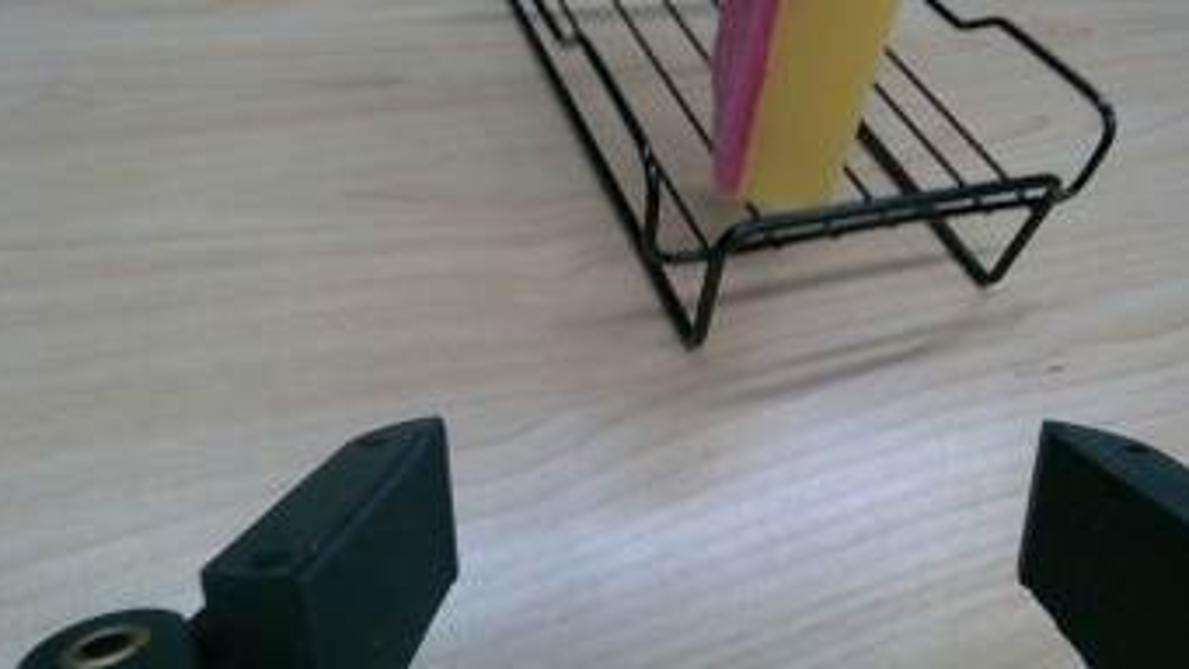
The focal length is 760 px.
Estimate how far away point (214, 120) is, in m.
0.236
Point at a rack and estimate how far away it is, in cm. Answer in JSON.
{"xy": [667, 238], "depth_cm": 23.7}
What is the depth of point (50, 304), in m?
0.188
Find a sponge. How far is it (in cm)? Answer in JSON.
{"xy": [796, 50], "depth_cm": 16.4}
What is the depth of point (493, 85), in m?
0.269
